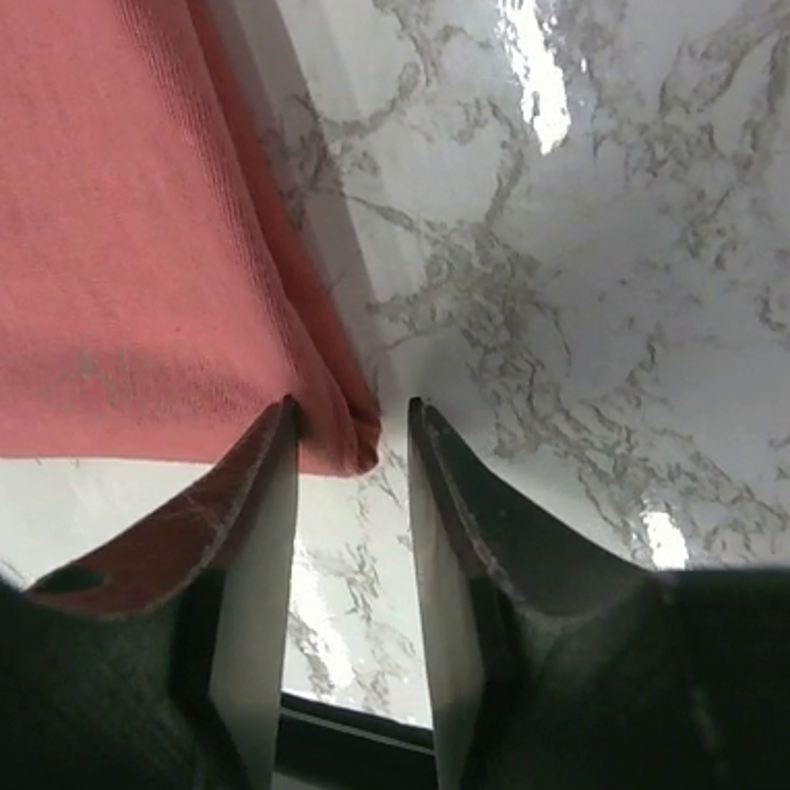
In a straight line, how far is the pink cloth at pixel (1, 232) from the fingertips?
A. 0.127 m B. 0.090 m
B
